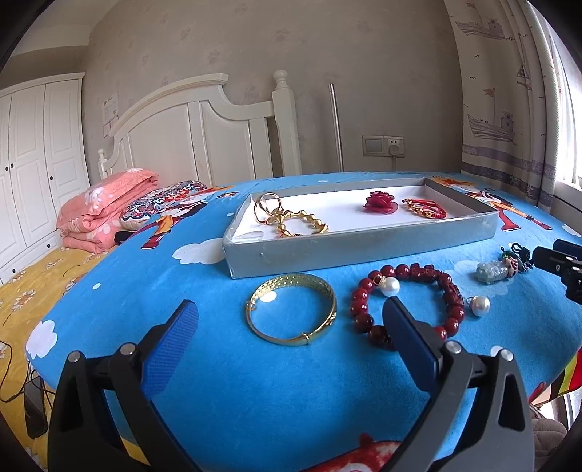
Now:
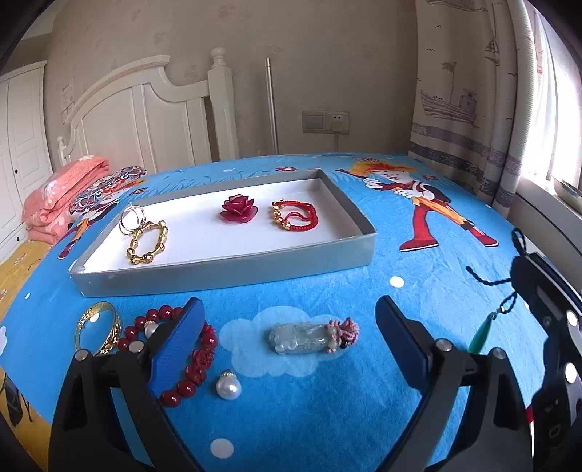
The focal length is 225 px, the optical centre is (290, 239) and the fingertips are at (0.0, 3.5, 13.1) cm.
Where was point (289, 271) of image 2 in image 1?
[454, 239]
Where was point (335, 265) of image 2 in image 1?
[478, 236]
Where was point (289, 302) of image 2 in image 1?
[467, 258]
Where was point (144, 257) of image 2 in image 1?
[316, 234]
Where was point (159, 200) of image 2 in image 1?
[288, 194]
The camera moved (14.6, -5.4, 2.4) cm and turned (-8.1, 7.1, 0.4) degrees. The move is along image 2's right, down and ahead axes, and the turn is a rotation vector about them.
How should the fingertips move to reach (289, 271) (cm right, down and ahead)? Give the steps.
In image 1: (454, 239)
Lens distortion: too large to triangulate
Estimated depth ~ 17.1 cm
Right of the camera = (x - centre x) * depth / focal length = (289 - 290) * 17.1 / 225 = -0.1 cm
Down from the camera = (y - centre y) * depth / focal length = (271 - 239) * 17.1 / 225 = 2.4 cm
Offset = (right, down, depth) - fingertips = (-0.1, 2.4, 17.1) - (0.0, 3.5, 13.1) = (-0.1, -1.1, 4.0) cm
Between the fingers? no
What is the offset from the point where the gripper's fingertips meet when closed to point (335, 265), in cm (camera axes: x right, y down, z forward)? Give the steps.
In image 1: (478, 236)
Lens distortion: too large to triangulate
Estimated depth ~ 17.6 cm
Right of the camera = (x - centre x) * depth / focal length = (335 - 290) * 17.6 / 225 = 3.5 cm
Down from the camera = (y - centre y) * depth / focal length = (265 - 239) * 17.6 / 225 = 2.0 cm
Offset = (right, down, depth) - fingertips = (3.5, 2.0, 17.6) - (0.0, 3.5, 13.1) = (3.5, -1.5, 4.5) cm
Between the fingers? no
